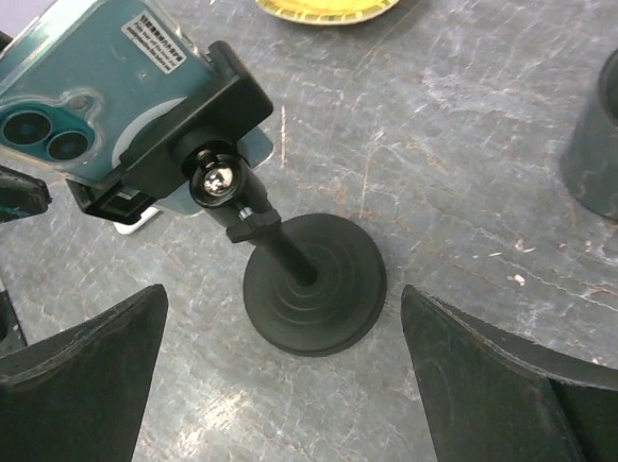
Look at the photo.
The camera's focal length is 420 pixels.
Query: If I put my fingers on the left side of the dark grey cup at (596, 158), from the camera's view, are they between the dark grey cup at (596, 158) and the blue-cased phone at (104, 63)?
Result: yes
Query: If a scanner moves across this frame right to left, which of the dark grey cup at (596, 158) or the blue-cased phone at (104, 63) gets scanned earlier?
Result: the dark grey cup
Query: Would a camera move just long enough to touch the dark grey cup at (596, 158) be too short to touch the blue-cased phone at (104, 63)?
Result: no
